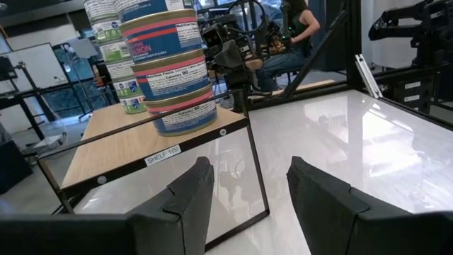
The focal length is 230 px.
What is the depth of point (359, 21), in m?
0.665
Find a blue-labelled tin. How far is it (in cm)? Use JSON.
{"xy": [161, 35], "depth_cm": 21.9}
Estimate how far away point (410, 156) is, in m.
0.339
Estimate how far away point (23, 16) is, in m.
3.134
